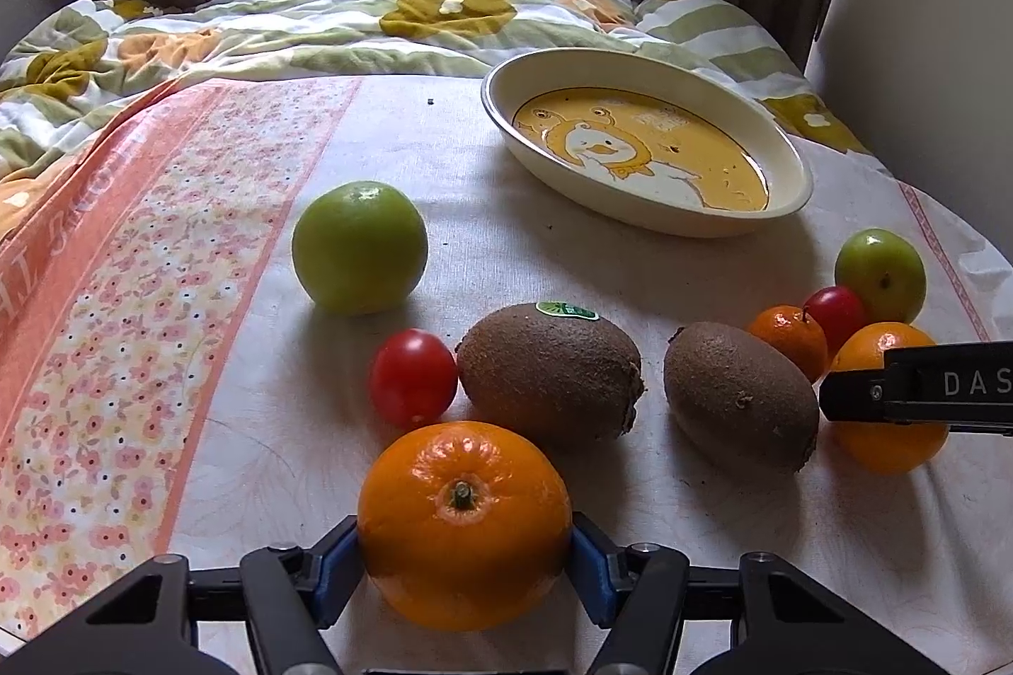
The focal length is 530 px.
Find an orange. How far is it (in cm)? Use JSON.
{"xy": [464, 523], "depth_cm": 11.8}
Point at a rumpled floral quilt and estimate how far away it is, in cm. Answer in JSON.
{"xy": [260, 36], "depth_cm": 76.8}
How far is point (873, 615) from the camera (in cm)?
14.8
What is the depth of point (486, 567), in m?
0.117
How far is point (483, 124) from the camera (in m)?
0.297
